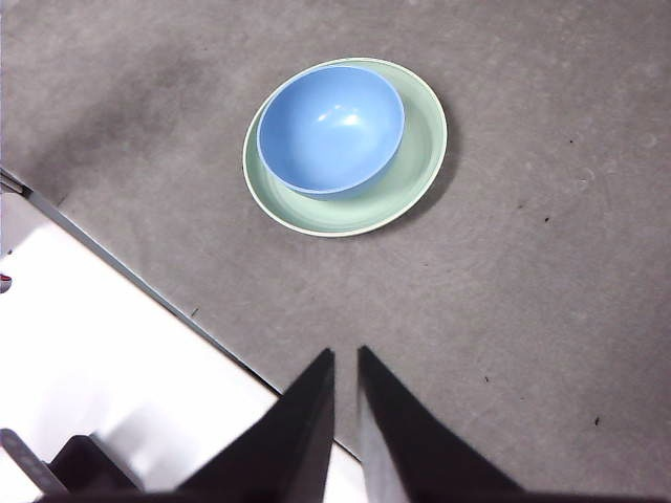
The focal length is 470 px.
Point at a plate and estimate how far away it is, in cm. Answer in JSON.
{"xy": [416, 157], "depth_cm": 44.9}
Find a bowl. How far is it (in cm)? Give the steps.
Position in the image: (329, 128)
Opposite edges: (257, 132), (403, 132)
Size in pixels = 403 − 257 = 146 px
Actual size ≈ 13.3 cm
Depth = focal length × actual size ÷ size in pixels = 470 × 13.3 ÷ 146 = 42.8 cm
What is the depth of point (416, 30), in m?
0.513
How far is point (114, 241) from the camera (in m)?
0.488
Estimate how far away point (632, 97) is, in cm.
43.6
